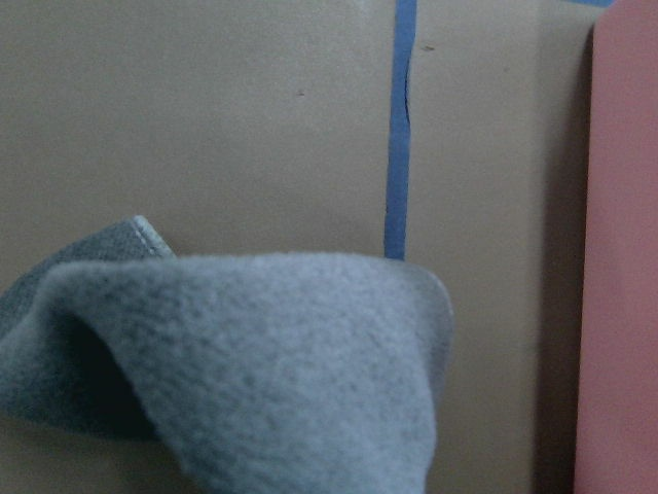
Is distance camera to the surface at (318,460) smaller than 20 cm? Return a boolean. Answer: True
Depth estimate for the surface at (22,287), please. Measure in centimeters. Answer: 18.1 cm
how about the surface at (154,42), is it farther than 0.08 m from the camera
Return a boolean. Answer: True
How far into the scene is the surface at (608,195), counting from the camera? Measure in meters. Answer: 0.212 m
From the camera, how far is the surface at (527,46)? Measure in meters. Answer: 0.225 m
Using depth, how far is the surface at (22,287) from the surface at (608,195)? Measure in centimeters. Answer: 24.7 cm
